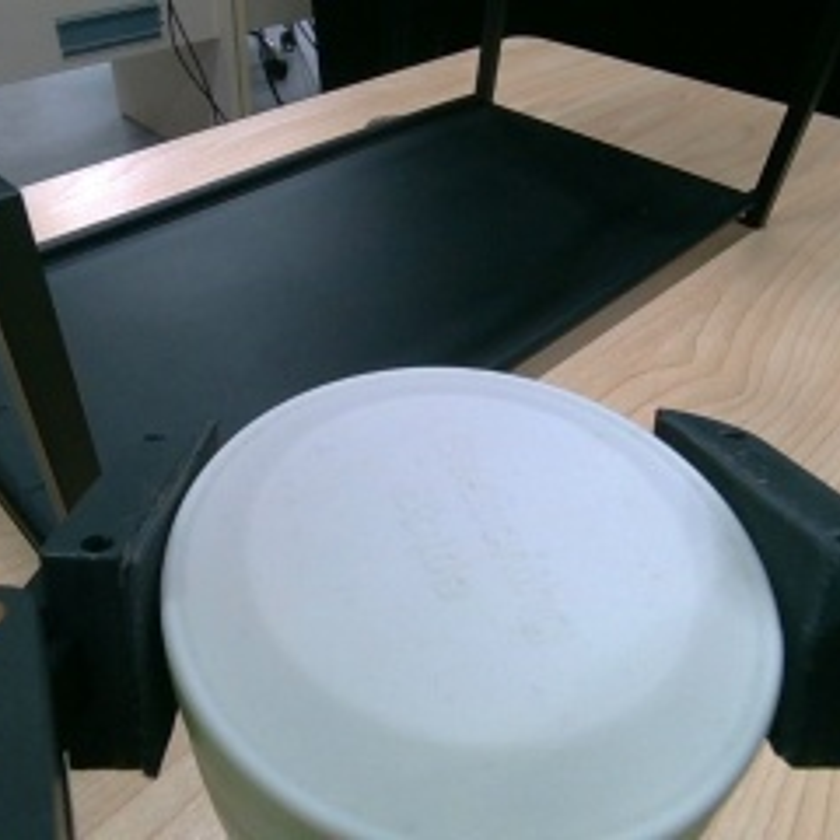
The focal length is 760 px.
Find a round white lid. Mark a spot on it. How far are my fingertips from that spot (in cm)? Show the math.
Where the fingertips would meet: at (423, 464), depth ~ 11.2 cm
Round white lid: at (474, 631), depth ~ 5.9 cm
Forward = object depth - fingertip depth = 5.9 - 11.2 = -5.3 cm
Right of the fingertips ~ -0.1 cm
Down from the fingertips ~ 1.0 cm
Total distance = sqrt(forward**2 + right**2 + down**2) = sqrt((-5.3)**2 + (-0.1)**2 + 1.0**2) = 5.4 cm
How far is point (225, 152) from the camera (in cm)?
48.3
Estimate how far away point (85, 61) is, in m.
1.556
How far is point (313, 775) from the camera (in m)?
0.052
